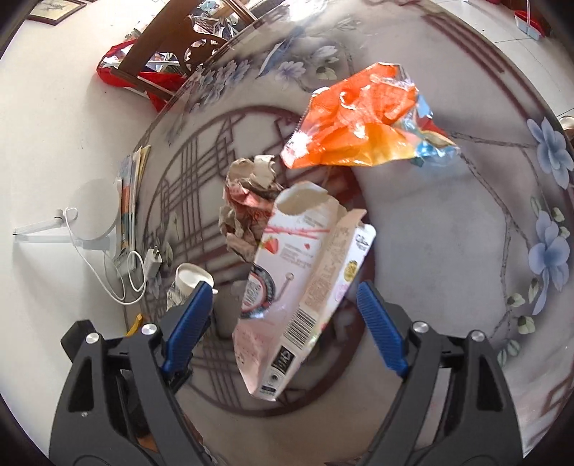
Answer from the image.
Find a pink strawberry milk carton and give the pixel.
x=301, y=280

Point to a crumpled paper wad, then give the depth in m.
x=248, y=212, 0.177 metres

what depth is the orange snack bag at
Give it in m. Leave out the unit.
0.124

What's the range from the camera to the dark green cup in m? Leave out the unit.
not in frame

